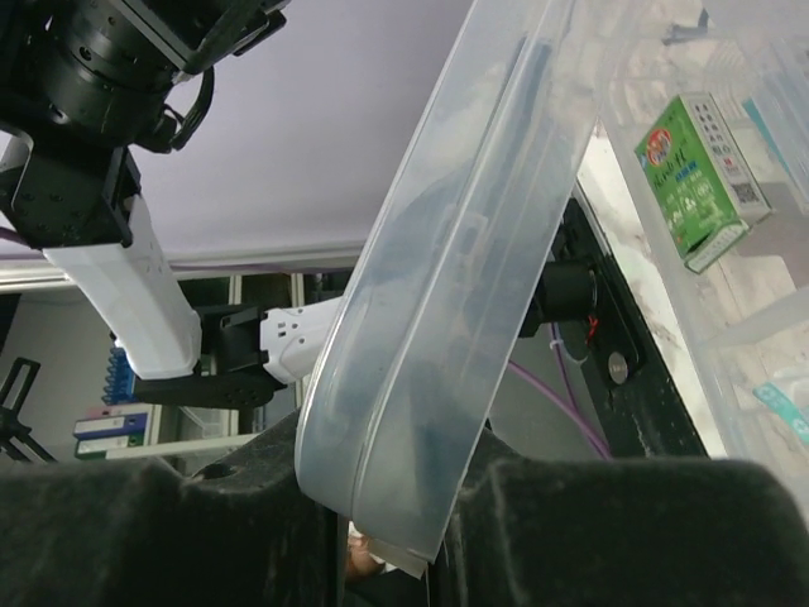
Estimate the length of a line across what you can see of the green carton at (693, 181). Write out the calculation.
Actual size ≈ 3.4 cm
Endpoints: (658, 200), (741, 157)
Size in pixels = √((741 - 658)² + (200 - 157)²) = 93 px
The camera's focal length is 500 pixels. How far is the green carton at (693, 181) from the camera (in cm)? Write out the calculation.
Depth = focal length · actual size / size in pixels = 500 · 3.4 / 93 = 18.3 cm
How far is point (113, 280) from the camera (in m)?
0.343
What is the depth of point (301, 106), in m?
0.599
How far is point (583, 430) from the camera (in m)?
0.543
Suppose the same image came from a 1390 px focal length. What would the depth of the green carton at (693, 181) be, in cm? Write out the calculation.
Depth = focal length · actual size / size in pixels = 1390 · 3.4 / 93 = 50.8 cm
